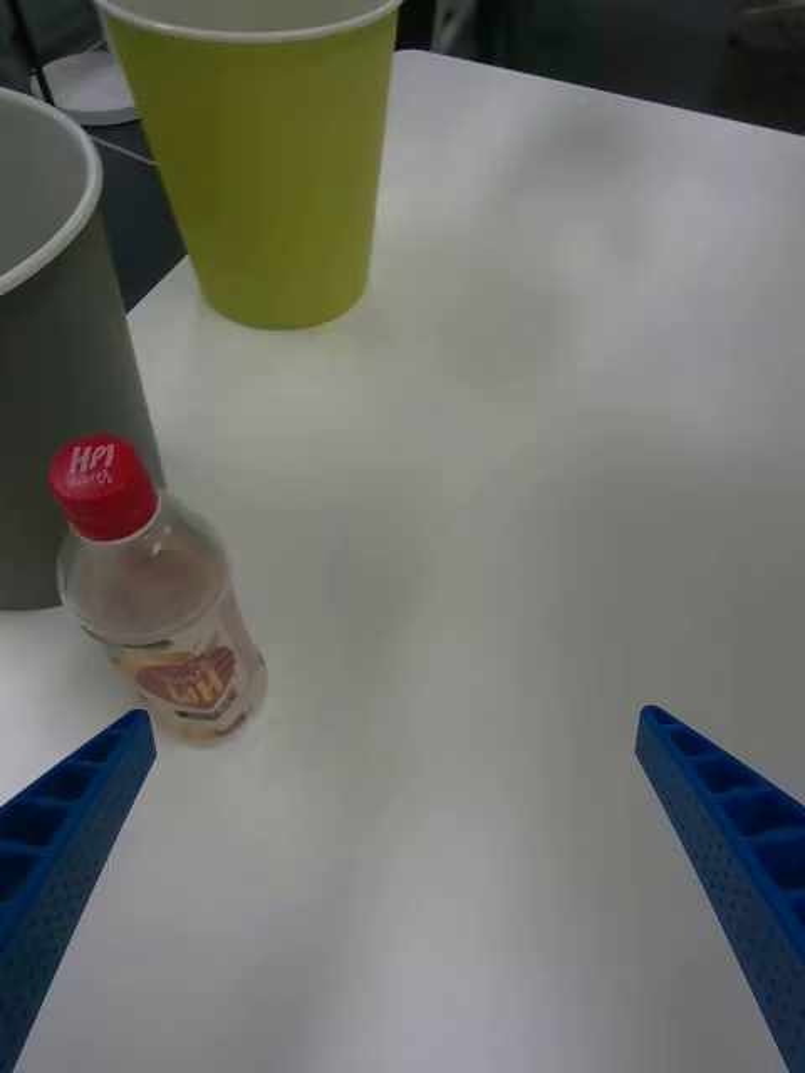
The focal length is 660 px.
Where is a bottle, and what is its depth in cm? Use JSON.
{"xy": [160, 622], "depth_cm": 25.7}
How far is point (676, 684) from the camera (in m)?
0.409
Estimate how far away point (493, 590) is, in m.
0.440
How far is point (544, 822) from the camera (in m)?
0.360
